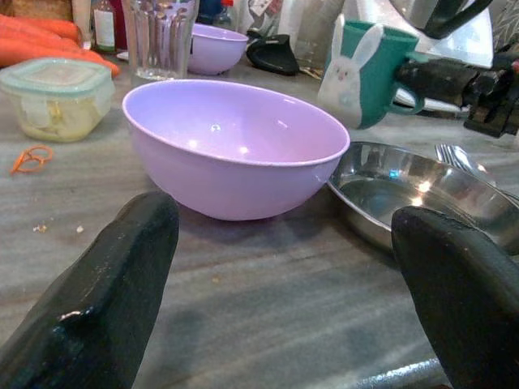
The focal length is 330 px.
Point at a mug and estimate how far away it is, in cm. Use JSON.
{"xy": [359, 87], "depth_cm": 31.3}
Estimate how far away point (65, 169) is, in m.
0.23
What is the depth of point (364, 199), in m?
0.26
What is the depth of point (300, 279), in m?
0.18
